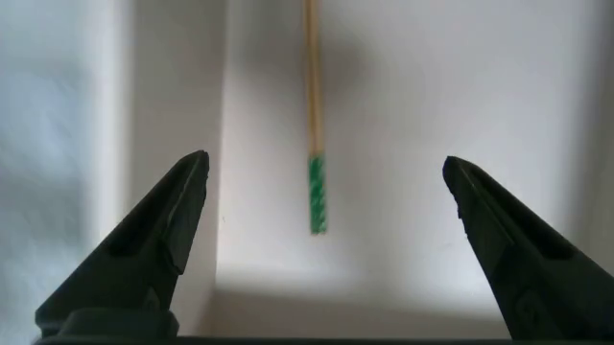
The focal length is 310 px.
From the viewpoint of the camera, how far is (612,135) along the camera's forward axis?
24.2cm

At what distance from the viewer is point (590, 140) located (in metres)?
0.256

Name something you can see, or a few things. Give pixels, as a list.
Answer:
- chopsticks (313, 125)

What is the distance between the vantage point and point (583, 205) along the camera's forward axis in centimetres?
25.9

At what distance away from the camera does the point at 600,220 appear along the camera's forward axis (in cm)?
24.4

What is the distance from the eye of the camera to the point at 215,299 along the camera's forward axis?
1.060 feet

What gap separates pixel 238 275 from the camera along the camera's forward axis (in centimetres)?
30.7
